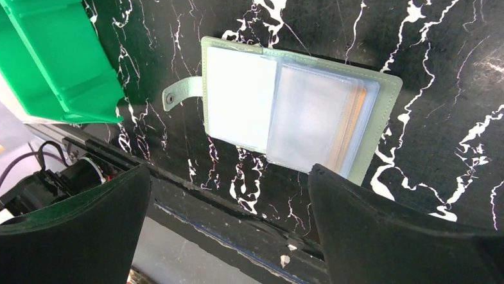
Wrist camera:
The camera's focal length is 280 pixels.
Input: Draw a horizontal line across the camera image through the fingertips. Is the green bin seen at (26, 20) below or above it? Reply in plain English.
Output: In the camera image, the green bin seen at (26, 20) is above the fingertips.
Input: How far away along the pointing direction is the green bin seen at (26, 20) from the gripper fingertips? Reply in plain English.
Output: The green bin lies ahead of the gripper tips, along the gripper axis, by 17.4 centimeters.
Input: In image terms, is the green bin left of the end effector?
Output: yep
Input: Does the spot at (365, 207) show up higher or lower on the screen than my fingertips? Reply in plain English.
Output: The spot at (365, 207) is lower in the picture.
